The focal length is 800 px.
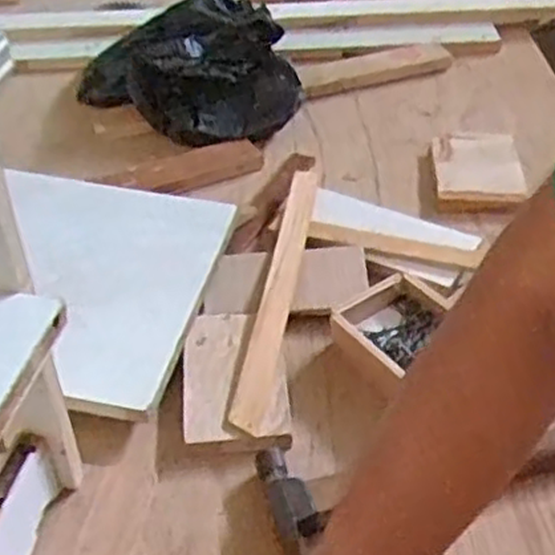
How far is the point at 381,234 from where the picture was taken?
0.823m

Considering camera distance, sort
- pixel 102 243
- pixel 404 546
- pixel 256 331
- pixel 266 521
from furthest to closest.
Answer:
pixel 102 243 → pixel 256 331 → pixel 266 521 → pixel 404 546

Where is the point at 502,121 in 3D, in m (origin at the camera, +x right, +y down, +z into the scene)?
(0.285, -0.197, 1.017)

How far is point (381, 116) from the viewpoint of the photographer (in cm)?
104.1

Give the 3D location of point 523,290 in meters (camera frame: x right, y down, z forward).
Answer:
(0.123, 0.006, 0.399)

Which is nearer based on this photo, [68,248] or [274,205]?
[68,248]

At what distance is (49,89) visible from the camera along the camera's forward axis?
1.152m

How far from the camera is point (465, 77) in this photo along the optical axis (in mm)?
1112

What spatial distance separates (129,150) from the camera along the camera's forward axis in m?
1.020

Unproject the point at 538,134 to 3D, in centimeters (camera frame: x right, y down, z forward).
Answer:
(31.6, -17.3, 97.3)

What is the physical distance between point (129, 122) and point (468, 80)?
46.5 centimetres

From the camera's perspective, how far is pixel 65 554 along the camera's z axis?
22.45 inches

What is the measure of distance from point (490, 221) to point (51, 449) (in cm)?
49.9

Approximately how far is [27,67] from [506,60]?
0.689m

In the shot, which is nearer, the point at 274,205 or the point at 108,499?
the point at 108,499

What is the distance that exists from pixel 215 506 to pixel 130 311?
216 mm

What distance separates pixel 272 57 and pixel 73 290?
1.519 feet

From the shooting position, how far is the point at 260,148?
0.957 m

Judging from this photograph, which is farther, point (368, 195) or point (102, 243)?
point (368, 195)

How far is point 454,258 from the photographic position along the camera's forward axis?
0.791 meters

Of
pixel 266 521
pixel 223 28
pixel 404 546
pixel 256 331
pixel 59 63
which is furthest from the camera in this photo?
pixel 59 63

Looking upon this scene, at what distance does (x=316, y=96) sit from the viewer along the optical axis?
1.063m

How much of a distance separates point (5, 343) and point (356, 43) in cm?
85.5
